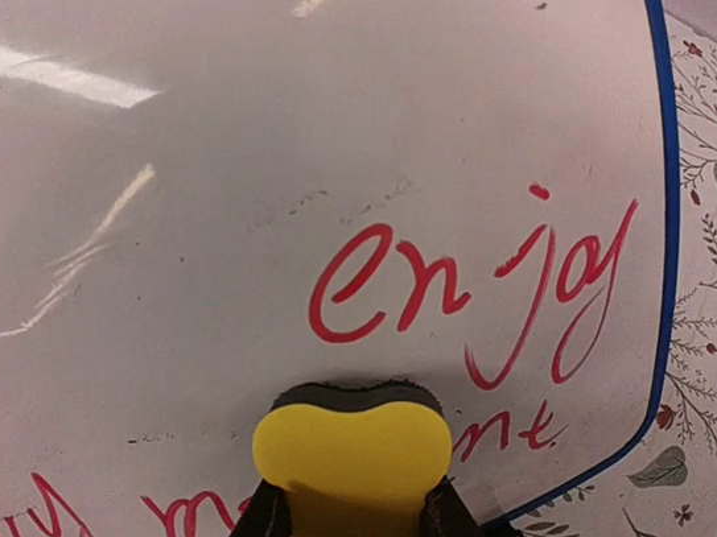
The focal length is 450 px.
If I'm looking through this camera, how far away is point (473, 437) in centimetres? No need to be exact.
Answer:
11
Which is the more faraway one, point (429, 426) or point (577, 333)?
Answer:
point (577, 333)
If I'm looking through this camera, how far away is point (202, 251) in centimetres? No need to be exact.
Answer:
8
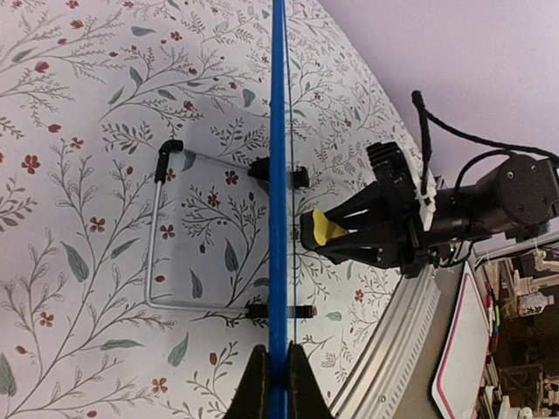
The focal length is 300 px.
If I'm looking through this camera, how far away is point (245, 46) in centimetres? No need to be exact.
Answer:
39
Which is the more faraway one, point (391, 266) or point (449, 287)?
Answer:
point (449, 287)
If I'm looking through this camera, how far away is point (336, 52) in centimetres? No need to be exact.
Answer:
58
